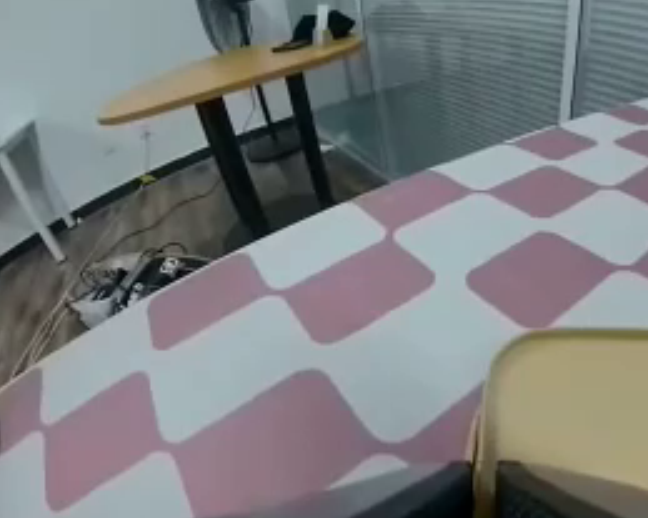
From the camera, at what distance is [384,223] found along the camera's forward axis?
0.29 metres

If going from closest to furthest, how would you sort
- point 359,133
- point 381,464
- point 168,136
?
point 381,464, point 359,133, point 168,136

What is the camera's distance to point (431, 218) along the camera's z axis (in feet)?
0.90

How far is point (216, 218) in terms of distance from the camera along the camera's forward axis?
82.06 inches

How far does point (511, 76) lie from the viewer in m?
0.87

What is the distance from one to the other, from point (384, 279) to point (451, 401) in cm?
9.6

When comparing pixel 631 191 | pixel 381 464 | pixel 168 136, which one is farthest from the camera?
pixel 168 136

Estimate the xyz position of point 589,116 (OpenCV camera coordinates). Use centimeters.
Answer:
(30.9, -18.9, 37.3)

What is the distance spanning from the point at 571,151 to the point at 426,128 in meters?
1.16

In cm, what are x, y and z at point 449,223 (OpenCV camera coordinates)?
(8.8, -2.6, 26.4)

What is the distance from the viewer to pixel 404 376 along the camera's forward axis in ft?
0.58

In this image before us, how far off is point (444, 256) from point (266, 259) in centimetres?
12.8

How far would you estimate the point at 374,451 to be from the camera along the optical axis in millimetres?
154

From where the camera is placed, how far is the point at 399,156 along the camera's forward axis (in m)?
1.72

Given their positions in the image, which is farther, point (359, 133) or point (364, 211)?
point (359, 133)

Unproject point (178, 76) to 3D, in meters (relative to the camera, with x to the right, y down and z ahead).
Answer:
(-0.584, -0.674, 1.467)

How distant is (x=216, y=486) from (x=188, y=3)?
289.9 cm

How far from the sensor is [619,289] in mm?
171

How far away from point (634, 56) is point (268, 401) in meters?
0.84

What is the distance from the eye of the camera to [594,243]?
206 millimetres

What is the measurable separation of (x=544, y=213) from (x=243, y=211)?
1355 mm

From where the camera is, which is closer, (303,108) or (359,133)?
(303,108)

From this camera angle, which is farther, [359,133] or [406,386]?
[359,133]
